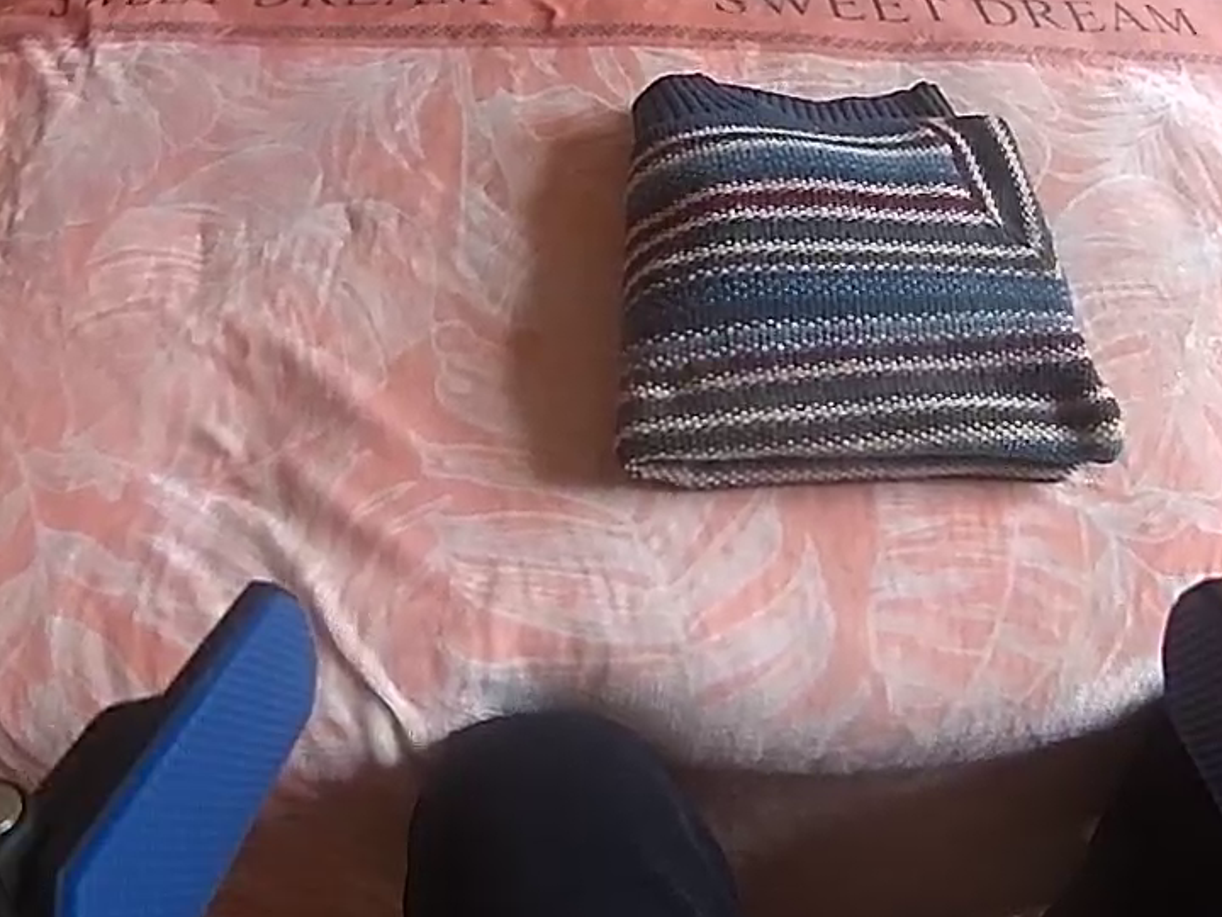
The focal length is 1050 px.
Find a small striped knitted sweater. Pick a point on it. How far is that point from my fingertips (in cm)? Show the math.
Where the fingertips would meet: pixel (736, 584), depth ≈ 13.1 cm
Small striped knitted sweater: pixel (840, 286), depth ≈ 58.9 cm
Forward = object depth − fingertip depth = 58.9 − 13.1 = 45.8 cm
Right of the fingertips ≈ 5.8 cm
Down from the fingertips ≈ -4.9 cm
Distance = √(forward² + right² + down²) = √(45.8² + 5.8² + (-4.9)²) = 46.4 cm
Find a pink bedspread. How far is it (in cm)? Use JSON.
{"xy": [201, 247], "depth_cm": 61.9}
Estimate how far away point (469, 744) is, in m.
0.458
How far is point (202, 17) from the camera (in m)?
0.763
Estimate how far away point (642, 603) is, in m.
0.501
